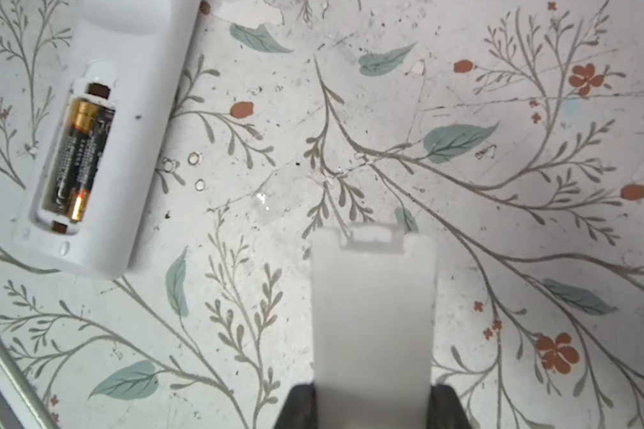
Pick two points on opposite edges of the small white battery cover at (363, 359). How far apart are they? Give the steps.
Actual size ≈ 2.5 cm
Edges: (314, 359), (431, 359)
Size in the image = 431 - 314 = 117 px
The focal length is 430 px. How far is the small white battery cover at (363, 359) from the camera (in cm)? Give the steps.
Distance = focal length · actual size / size in the image = 430 · 2.5 / 117 = 9.2 cm
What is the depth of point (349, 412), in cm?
9.2
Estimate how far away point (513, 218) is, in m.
0.18
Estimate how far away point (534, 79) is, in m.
0.18
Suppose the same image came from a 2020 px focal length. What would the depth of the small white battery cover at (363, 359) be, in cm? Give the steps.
Distance = focal length · actual size / size in the image = 2020 · 2.5 / 117 = 43.2 cm
